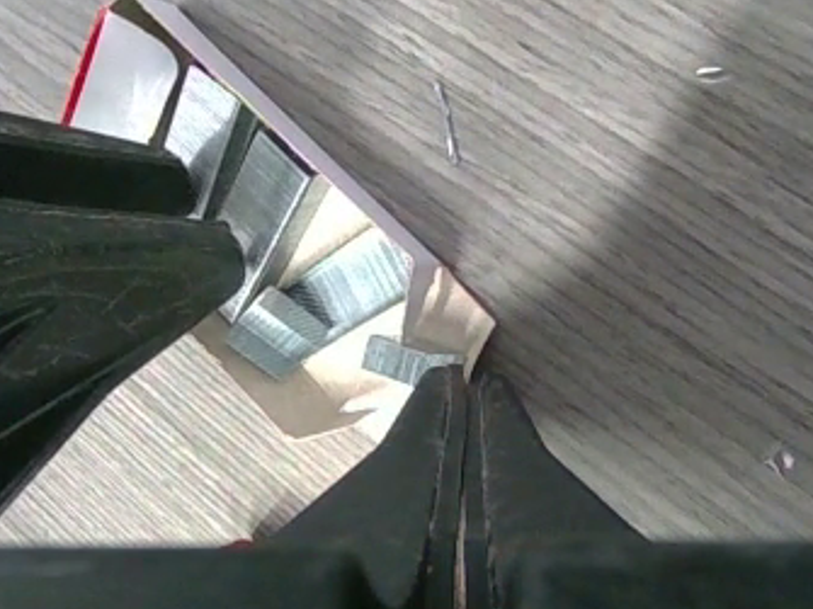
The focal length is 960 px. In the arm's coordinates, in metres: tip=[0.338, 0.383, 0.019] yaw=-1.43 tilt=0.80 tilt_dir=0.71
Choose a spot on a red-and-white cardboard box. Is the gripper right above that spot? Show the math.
Red-and-white cardboard box: pixel (144, 54)
Spot straight below the gripper: (481, 382)
Offset right in the image ≈ -0.060 m
Offset up in the image ≈ 0.051 m
Image right, in the arm's axes = (cos(yaw), sin(yaw)) = (cos(-1.43), sin(-1.43)) = (0.140, -0.990)
Image up, in the arm's axes = (-sin(yaw), cos(yaw)) = (0.990, 0.140)
Move = offset right * image right + offset up * image up = -0.060 * (0.140, -0.990) + 0.051 * (0.990, 0.140) = (0.042, 0.067) m
Target = tip + move = (0.338, 0.383) + (0.042, 0.067) = (0.380, 0.450) m
Length of the move = sqrt(0.042^2 + 0.067^2) = 0.079 m
Lined up (within 0.02 m)? 0.079 >= 0.02, so no
